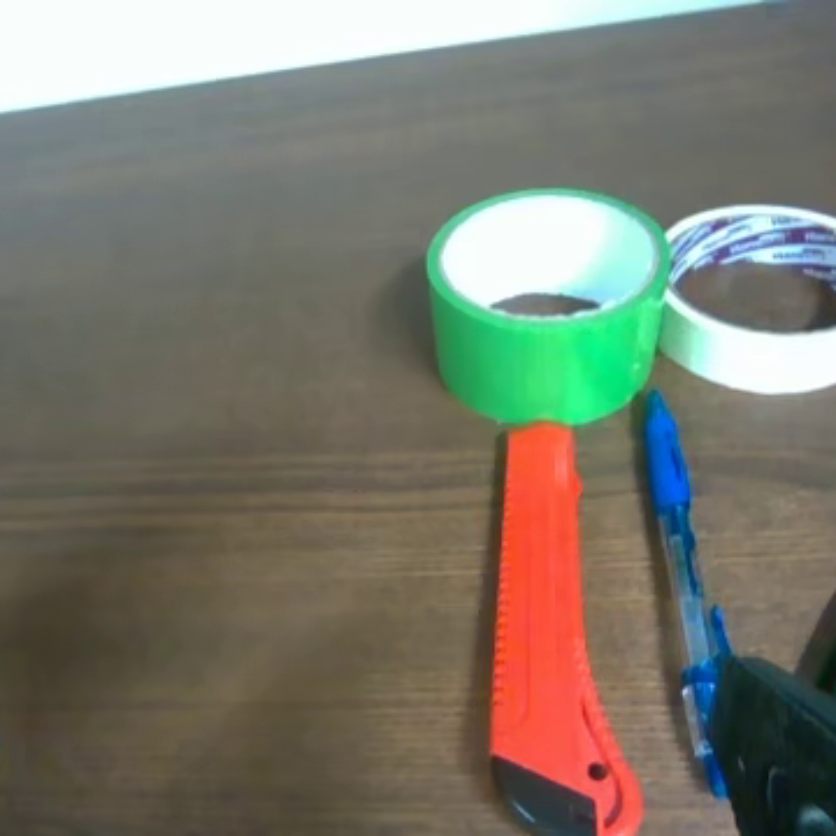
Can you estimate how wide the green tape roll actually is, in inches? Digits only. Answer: 3.2
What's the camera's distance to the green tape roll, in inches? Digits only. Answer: 12.6
